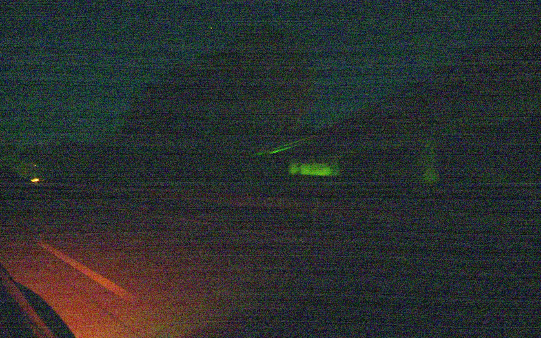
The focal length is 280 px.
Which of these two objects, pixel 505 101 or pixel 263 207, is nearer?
pixel 263 207

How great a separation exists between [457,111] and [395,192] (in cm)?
1182

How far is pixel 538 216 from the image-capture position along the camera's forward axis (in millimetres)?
4331

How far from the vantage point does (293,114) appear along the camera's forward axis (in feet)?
102

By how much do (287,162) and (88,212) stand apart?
31008mm

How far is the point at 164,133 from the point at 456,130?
30.2m

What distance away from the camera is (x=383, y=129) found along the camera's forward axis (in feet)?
74.6

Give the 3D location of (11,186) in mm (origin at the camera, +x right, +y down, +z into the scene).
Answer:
(-23905, 1653, 26421)

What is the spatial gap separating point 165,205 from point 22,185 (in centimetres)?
2359

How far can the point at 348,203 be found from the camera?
6279 millimetres

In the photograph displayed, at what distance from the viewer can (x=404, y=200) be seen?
6117 mm

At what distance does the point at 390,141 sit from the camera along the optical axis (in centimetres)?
2533

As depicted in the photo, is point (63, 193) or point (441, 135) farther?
point (441, 135)

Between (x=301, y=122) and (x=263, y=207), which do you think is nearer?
(x=263, y=207)

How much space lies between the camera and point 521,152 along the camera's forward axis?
67077mm

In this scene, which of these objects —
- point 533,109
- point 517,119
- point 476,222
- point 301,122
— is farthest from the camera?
point 301,122

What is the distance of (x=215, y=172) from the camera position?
42211 mm

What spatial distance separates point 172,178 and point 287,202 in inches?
1507

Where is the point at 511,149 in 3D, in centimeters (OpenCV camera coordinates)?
(6018, -454, 6898)

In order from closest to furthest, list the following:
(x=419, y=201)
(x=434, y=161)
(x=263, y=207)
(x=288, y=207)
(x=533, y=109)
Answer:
(x=419, y=201), (x=288, y=207), (x=263, y=207), (x=533, y=109), (x=434, y=161)

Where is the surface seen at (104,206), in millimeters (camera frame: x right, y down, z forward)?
(-7180, 1631, 12450)

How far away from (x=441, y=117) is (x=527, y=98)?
419 cm

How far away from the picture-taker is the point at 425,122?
18246 millimetres
